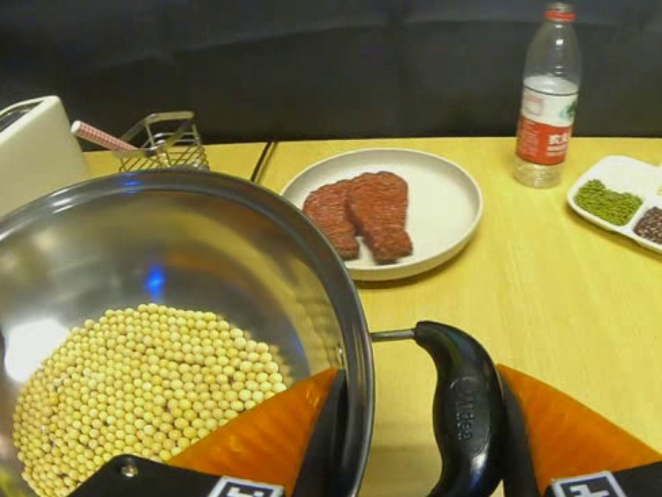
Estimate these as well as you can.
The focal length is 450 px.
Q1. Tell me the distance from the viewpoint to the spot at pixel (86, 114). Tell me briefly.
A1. The camera is separated from the spot at pixel (86, 114) by 25.1 in.

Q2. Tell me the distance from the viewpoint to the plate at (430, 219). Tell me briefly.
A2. The camera is separated from the plate at (430, 219) by 16.8 in.

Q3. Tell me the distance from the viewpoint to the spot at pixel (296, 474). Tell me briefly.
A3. The camera is separated from the spot at pixel (296, 474) by 3.4 in.

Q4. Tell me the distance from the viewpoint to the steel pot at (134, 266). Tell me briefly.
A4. The camera is separated from the steel pot at (134, 266) by 9.2 in.

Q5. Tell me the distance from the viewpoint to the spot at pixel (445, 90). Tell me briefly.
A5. The camera is separated from the spot at pixel (445, 90) by 21.0 in.

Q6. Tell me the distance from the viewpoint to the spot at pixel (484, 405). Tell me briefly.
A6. The camera is separated from the spot at pixel (484, 405) by 4.1 in.

